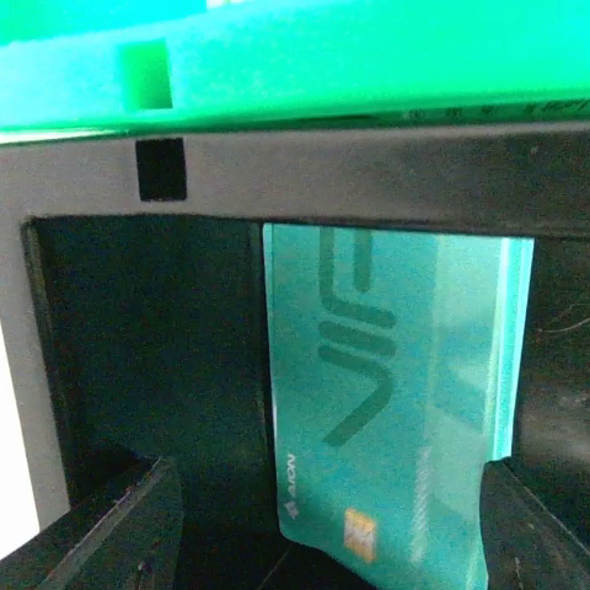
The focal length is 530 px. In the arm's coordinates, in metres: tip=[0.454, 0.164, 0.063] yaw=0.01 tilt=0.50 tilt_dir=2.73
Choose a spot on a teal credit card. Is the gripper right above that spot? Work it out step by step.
Teal credit card: at (397, 304)
Spot straight below the gripper: (389, 418)
Error right in the picture ≈ 0.002 m
Error up in the picture ≈ 0.027 m
Picture right, in the arm's axes = (cos(yaw), sin(yaw)) = (cos(0.01), sin(0.01)) = (1.000, 0.010)
Picture up, in the arm's axes = (-sin(yaw), cos(yaw)) = (-0.010, 1.000)
Move = error right * picture right + error up * picture up = 0.002 * (1.000, 0.010) + 0.027 * (-0.010, 1.000) = (0.002, 0.027) m
Goal = tip + move = (0.454, 0.164) + (0.002, 0.027) = (0.456, 0.191) m
Length of the move = sqrt(0.002^2 + 0.027^2) = 0.027 m
Lined up (within 0.02 m)? 0.027 >= 0.02, so no
